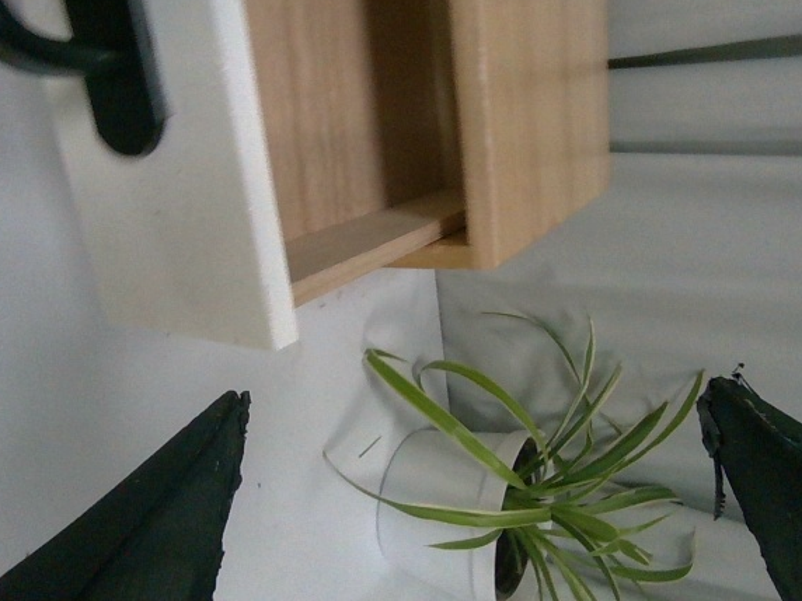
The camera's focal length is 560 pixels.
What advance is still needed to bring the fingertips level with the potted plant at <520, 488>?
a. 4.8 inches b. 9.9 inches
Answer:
b.
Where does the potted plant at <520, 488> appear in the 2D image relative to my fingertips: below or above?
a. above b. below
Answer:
b.
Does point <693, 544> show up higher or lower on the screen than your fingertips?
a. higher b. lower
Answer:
b.
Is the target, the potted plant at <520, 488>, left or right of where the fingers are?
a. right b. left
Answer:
a.
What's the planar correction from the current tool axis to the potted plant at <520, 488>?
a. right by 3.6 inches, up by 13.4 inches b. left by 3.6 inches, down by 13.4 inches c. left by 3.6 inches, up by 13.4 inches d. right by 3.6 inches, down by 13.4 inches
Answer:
d.
